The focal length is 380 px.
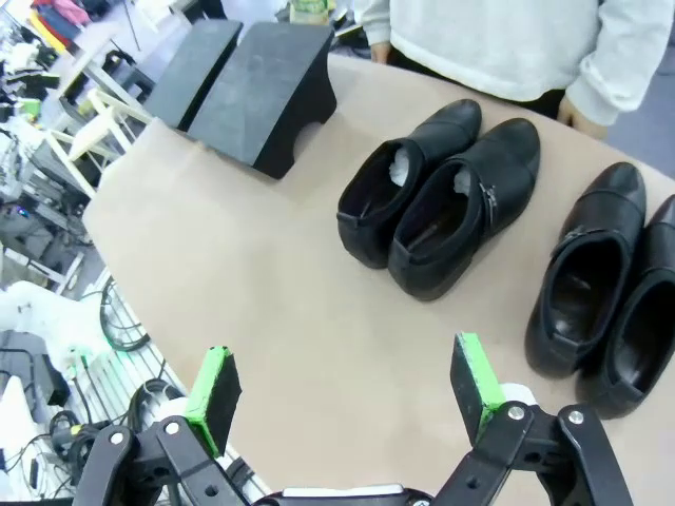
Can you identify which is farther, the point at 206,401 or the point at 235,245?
the point at 235,245

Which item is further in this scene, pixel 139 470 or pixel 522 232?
pixel 522 232

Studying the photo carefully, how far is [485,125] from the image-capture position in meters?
0.476

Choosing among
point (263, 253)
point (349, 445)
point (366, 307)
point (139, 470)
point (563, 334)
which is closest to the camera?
point (139, 470)

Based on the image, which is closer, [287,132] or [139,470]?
[139,470]

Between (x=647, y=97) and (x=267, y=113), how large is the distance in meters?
1.688

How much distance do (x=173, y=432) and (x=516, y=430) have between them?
86 mm

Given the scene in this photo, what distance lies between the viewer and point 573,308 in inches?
12.24

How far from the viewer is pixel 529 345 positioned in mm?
328

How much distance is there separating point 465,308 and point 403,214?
0.123 m

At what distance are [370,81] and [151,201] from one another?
475mm

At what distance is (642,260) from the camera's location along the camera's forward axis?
0.286m

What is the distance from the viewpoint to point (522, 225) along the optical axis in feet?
1.345

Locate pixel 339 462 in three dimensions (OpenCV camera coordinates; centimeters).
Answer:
(0.1, 21.9, 38.0)

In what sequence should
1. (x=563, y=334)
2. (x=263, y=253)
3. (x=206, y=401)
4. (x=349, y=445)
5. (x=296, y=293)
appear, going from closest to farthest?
(x=206, y=401), (x=563, y=334), (x=349, y=445), (x=296, y=293), (x=263, y=253)

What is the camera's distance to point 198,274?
563mm

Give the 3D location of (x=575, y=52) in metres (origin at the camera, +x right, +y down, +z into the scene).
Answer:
(0.324, -0.288, 0.394)

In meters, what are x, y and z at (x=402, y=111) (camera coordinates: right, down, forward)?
(0.096, -0.229, 0.541)

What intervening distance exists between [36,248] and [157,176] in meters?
2.263

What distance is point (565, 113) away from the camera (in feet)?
1.532

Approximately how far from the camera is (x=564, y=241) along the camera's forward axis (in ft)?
1.033

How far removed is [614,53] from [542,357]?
40.1 cm

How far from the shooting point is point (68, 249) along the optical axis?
91.34 inches
